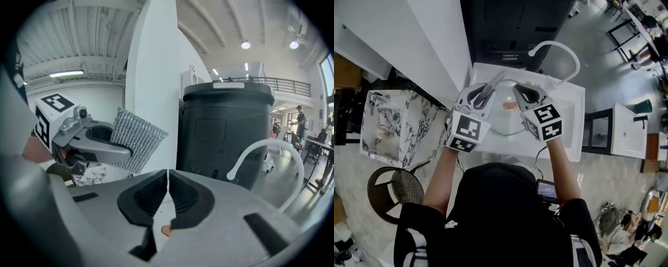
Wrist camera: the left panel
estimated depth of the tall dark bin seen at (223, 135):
13.4 inches.
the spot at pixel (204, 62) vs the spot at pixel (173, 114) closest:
The spot at pixel (173, 114).
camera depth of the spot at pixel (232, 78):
139.9 inches.
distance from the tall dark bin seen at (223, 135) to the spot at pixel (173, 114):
11.0 inches.
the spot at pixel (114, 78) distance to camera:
91.7 inches.
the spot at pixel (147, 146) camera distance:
5.1 inches.
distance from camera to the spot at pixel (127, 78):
12.8 inches.
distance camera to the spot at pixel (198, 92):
13.5 inches.
